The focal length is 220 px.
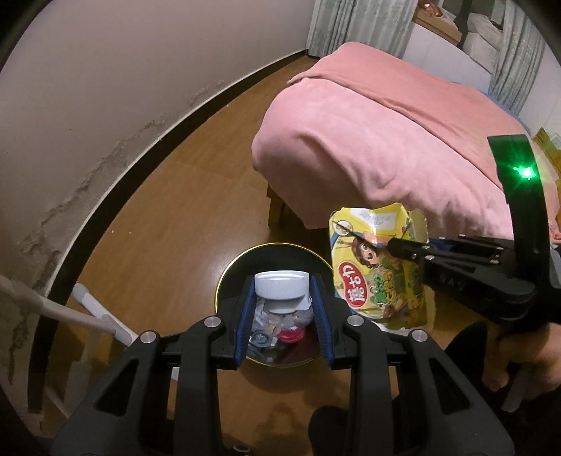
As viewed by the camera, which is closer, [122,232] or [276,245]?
[276,245]

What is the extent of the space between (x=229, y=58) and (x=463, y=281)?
1.35 m

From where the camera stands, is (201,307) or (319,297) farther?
(201,307)

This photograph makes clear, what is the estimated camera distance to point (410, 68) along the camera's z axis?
1.03 m

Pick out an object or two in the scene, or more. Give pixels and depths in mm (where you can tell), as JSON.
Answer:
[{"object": "white plastic cap", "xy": [281, 291], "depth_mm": 107}, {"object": "yellow box", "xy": [372, 267]}, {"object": "pink blanket", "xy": [368, 133], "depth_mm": 362}, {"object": "dark baseboard", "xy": [147, 154], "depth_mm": 737}]

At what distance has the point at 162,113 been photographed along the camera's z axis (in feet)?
2.34

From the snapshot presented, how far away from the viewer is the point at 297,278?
114 millimetres

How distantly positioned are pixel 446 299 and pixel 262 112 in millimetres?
1317

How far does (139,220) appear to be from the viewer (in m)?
0.68

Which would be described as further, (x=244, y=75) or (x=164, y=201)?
(x=244, y=75)

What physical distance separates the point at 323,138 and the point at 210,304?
52.3 cm

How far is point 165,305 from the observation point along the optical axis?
0.55 meters

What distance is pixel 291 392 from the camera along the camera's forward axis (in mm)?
481

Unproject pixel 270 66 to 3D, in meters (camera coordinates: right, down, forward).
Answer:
(-0.084, -1.344, 1.422)

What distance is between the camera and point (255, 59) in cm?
117.2

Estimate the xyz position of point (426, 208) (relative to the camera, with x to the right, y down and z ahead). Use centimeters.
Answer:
(26.7, -3.6, 32.9)

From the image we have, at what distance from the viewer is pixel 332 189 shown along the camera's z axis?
0.36 m

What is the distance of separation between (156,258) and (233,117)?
2.792ft
